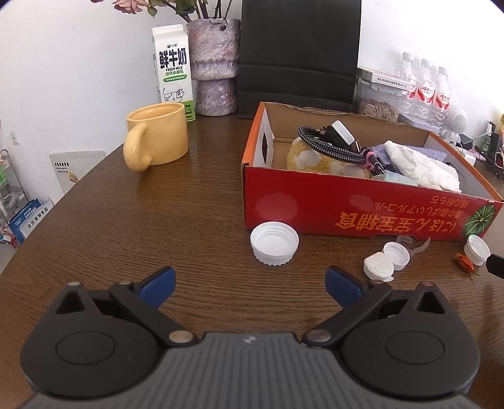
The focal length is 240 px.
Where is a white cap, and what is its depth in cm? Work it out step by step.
Position in the image: (273, 240)
Opposite edges: (250, 243), (298, 243)
Size in the image = 298 - 250 = 48 px
Physical size ~ 4.0 cm
Distance from the camera = focal length * physical size / size in the image = 240 * 4.0 / 48 = 20.0 cm
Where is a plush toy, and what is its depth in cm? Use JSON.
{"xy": [301, 158], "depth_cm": 25.2}
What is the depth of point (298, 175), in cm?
17.9
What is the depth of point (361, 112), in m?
0.455
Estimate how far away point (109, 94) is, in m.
0.612
